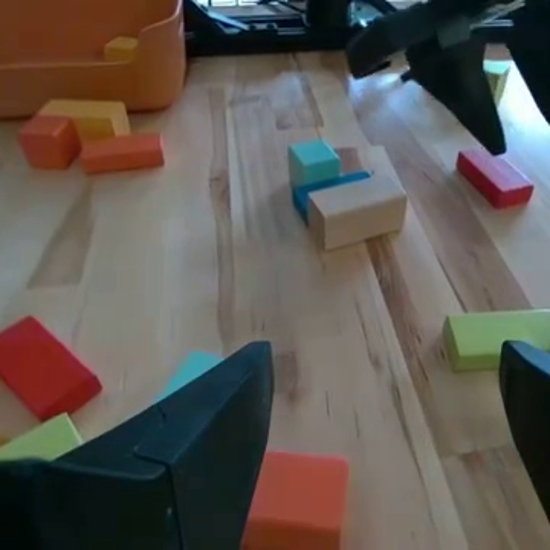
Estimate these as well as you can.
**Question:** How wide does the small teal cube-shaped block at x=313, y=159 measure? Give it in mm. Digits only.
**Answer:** 38

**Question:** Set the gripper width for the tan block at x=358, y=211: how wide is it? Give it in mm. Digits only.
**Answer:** 37

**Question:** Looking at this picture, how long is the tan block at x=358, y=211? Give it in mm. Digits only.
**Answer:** 65

